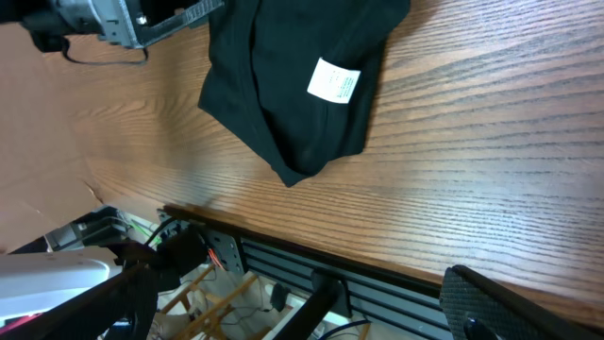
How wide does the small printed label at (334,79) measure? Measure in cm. I'd put it at 3.5 cm.
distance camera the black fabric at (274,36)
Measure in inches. Somewhere near 11.2 in.
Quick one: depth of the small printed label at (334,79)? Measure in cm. About 24.3 cm from the camera.
